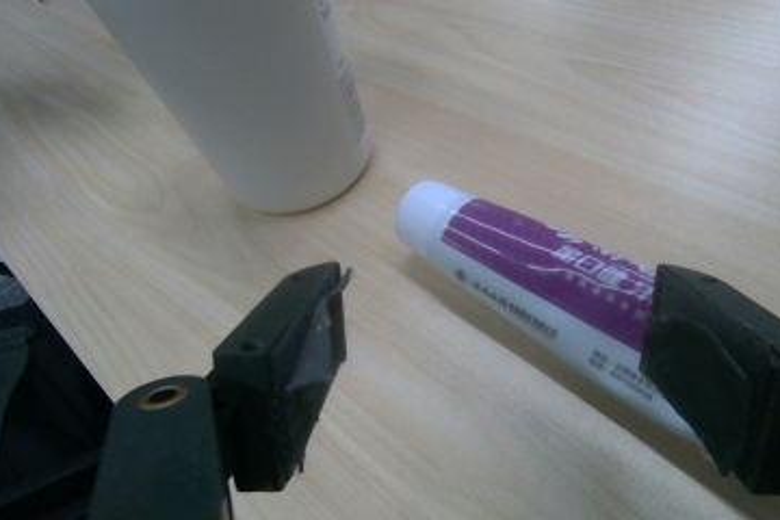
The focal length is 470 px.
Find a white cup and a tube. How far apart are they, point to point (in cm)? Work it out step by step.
White cup: at (241, 59), depth: about 15.2 cm
Tube: at (566, 289), depth: about 13.8 cm
Difference across the image: about 12.6 cm
Depth difference = 15.2 - 13.8 = 1.4 cm
Total distance = sqrt(difference across the image^2 + depth difference^2) = sqrt(12.6^2 + 1.4^2) = 12.7 cm
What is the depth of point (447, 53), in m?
0.276
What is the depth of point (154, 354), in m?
0.176
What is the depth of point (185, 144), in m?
0.255
